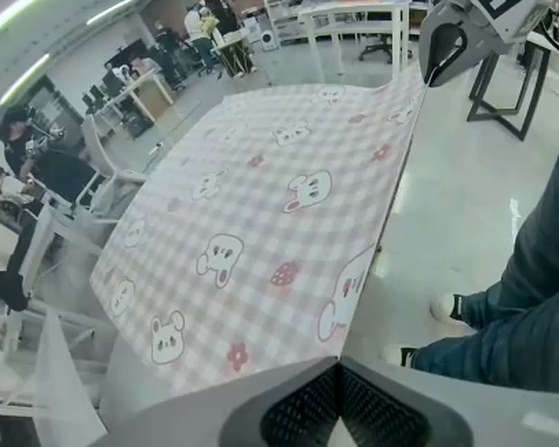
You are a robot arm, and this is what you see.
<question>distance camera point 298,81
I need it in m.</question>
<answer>2.180 m</answer>
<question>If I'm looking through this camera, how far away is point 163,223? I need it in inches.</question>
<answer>17.9 in</answer>
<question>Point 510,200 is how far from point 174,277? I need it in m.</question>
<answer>1.467 m</answer>
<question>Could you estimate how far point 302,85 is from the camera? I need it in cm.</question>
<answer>54.5 cm</answer>
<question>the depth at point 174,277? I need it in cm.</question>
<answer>35.9 cm</answer>
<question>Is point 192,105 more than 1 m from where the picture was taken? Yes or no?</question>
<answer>yes</answer>
